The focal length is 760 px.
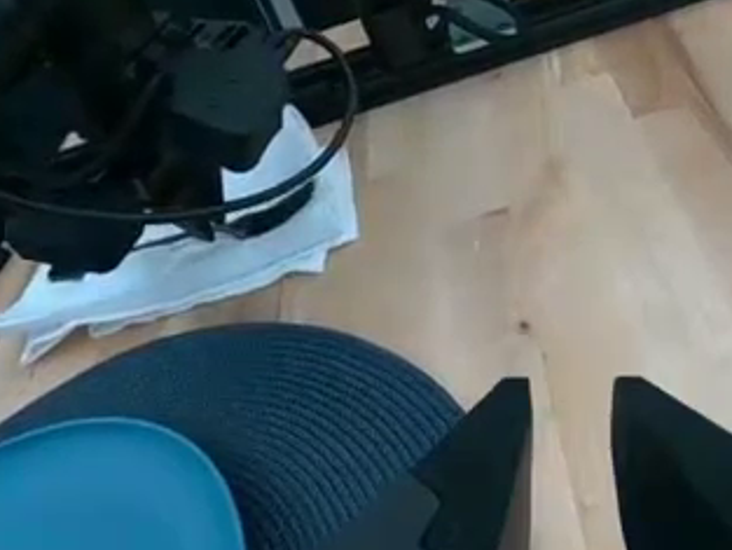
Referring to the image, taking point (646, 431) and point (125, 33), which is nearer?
point (646, 431)

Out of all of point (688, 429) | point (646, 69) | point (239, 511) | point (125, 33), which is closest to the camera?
point (688, 429)

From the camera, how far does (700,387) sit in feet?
0.975

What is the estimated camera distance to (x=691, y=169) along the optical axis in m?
0.397

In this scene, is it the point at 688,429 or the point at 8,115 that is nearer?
the point at 688,429

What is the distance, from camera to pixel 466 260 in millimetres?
417

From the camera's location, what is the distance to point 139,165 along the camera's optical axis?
0.419m

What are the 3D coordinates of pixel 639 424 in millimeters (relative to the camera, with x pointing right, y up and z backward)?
(32, -17, -84)

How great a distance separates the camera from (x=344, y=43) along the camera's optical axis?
66.3 cm

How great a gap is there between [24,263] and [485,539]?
2.053ft

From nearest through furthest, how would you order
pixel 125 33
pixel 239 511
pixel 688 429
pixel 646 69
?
pixel 688 429 → pixel 239 511 → pixel 125 33 → pixel 646 69

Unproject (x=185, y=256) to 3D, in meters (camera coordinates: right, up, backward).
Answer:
(-0.117, 0.013, -0.530)

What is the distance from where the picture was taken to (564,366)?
33.6 cm

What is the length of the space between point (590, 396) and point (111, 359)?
0.952ft

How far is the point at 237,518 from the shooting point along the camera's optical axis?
0.327 metres

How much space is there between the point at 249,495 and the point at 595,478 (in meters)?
0.157

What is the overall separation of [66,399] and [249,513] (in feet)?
0.553

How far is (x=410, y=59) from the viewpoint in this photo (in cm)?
57.7

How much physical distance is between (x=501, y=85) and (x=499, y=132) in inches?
2.47

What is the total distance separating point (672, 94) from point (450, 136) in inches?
5.96

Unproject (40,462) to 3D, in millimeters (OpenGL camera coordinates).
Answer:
(-162, -95, -415)

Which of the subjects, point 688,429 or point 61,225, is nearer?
point 688,429

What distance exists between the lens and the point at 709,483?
67mm
